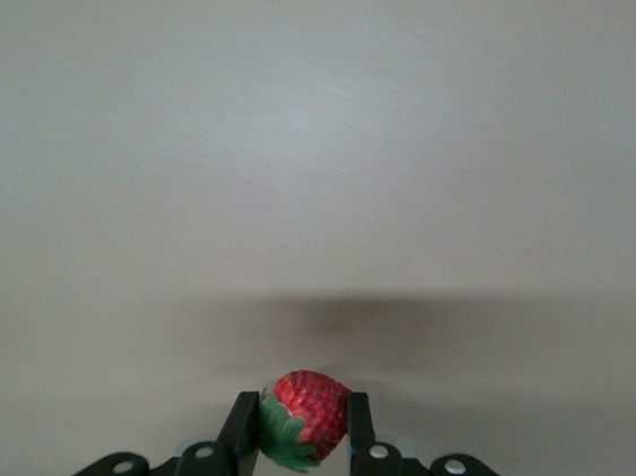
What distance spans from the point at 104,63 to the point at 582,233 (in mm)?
209

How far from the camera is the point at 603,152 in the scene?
17.2 centimetres

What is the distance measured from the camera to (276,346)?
18.6 centimetres

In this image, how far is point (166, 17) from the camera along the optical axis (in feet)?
0.60

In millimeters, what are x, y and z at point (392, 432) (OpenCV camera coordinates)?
(32, 84, 184)

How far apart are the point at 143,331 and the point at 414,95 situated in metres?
0.15

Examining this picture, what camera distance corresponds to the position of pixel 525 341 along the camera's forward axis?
178 mm

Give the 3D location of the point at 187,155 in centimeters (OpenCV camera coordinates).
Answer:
(-5.4, -3.4, 18.5)

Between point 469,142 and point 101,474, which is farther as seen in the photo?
point 469,142

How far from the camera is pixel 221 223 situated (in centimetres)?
18.5

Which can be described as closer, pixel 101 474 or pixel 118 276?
pixel 101 474

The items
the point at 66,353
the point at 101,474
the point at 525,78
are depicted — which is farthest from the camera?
the point at 66,353

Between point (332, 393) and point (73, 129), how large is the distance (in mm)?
152

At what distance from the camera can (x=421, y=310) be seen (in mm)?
180

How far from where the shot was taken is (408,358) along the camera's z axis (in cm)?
18.2

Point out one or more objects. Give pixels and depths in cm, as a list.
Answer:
- strawberry [311,409]: 13.7 cm

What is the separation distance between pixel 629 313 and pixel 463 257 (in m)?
0.07

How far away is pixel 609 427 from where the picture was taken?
177 millimetres
